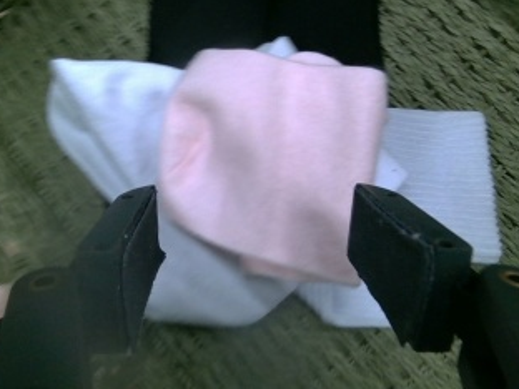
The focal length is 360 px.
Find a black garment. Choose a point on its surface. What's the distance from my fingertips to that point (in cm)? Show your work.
Where the fingertips would meet: pixel (250, 210), depth ≈ 11.2 cm
Black garment: pixel (261, 19), depth ≈ 18.0 cm
Ahead = object depth - fingertip depth = 18.0 - 11.2 = 6.8 cm
Right of the fingertips ≈ 1.1 cm
Down from the fingertips ≈ -9.2 cm
Total distance = √(ahead² + right² + down²) = √(6.8² + 1.1² + (-9.2)²) = 11.5 cm
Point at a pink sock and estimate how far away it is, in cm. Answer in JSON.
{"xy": [273, 168], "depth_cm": 13.9}
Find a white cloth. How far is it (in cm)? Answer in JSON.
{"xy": [434, 168], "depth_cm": 16.1}
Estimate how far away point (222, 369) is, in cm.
18.0
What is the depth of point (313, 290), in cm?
16.4
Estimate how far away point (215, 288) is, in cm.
16.7
